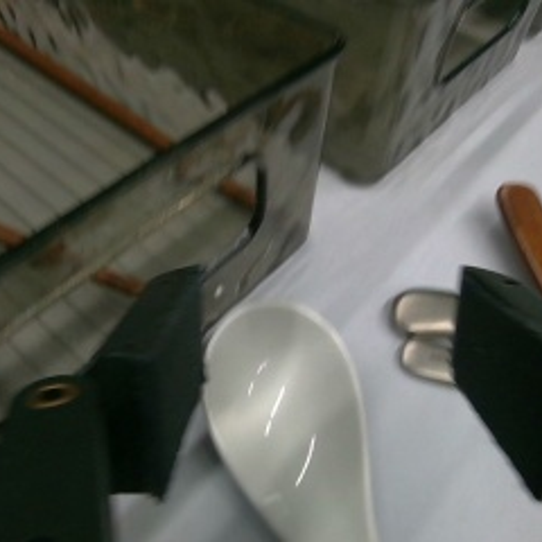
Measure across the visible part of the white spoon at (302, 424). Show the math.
Real size ≈ 4.1 cm
Endpoints: (211, 434), (362, 418)
Size in pixels = √((362 − 211)² + (434 − 418)²) = 152 px
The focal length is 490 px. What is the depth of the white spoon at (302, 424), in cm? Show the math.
Distance = focal length × real size / size in pixels = 490 × 4.1 / 152 = 13.2 cm
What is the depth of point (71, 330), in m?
0.15
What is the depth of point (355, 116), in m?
0.18
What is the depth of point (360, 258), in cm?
18.2
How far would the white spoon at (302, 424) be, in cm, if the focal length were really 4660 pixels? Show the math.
Distance = focal length × real size / size in pixels = 4660 × 4.1 / 152 = 125.7 cm
